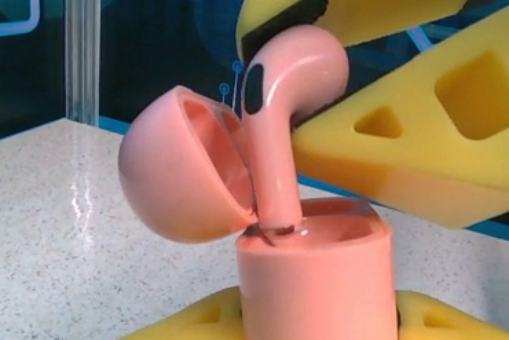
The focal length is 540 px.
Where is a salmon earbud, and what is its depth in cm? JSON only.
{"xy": [285, 109], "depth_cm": 7.6}
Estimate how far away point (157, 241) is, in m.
0.564
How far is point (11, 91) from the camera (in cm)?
78.0
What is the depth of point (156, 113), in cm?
6.9
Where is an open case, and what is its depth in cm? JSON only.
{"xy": [318, 329], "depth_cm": 6.2}
